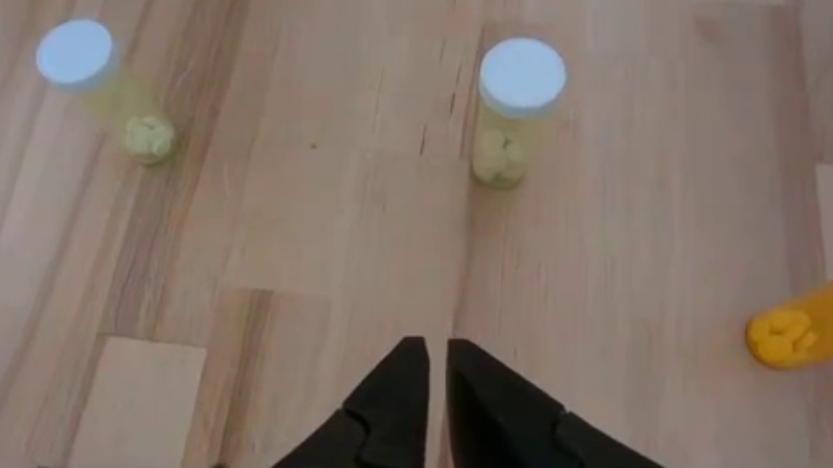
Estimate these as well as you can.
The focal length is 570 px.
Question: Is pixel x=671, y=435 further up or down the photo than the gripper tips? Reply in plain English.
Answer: Pixel x=671, y=435 is further down in the photo.

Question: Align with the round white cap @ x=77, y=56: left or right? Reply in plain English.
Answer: Left, I think.

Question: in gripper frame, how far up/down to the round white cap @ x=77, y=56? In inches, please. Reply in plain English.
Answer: Shift 2.3 inches up.

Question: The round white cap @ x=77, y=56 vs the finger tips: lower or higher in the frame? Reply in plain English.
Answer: In the frame, the round white cap @ x=77, y=56 appears higher than the finger tips.

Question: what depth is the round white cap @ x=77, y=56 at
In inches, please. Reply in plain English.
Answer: The depth is 7.4 inches.

